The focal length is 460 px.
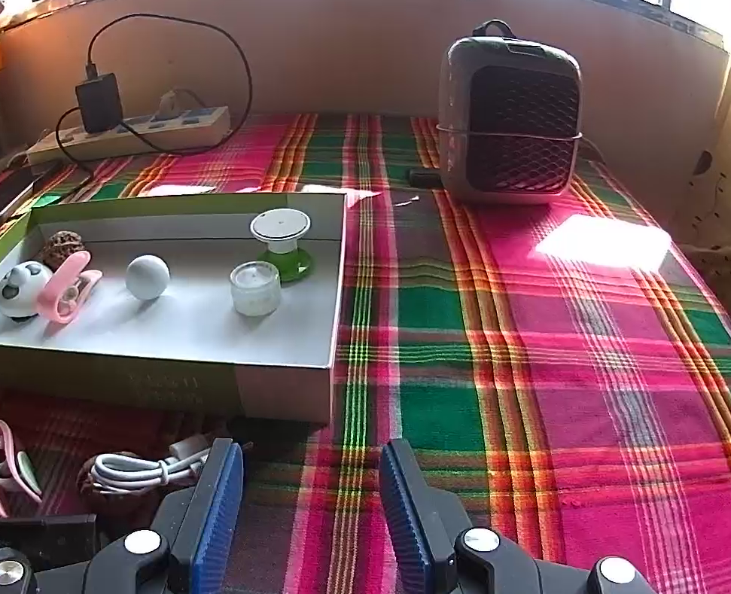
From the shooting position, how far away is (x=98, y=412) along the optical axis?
0.189 meters

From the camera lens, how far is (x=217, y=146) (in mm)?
456

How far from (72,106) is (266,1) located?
320 millimetres

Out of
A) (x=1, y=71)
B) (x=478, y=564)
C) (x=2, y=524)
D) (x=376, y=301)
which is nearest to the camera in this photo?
(x=478, y=564)

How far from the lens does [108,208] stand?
28.6cm

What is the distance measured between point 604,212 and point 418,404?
0.295 m

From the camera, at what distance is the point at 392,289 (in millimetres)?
272

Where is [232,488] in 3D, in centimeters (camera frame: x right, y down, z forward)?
(-3.1, 4.5, 9.9)

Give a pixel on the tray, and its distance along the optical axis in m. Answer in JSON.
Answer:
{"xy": [129, 374], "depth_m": 0.177}

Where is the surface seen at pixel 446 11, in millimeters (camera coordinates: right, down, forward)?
(106, -340, 473)

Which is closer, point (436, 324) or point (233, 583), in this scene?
point (233, 583)

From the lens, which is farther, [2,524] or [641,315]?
[641,315]

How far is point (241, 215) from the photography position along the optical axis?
292mm

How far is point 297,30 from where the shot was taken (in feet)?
1.628

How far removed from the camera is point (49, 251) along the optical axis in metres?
0.254

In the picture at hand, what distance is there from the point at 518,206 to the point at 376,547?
0.991 feet

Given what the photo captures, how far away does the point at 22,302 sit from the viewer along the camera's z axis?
22.8 cm

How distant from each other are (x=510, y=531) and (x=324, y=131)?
45.0 centimetres
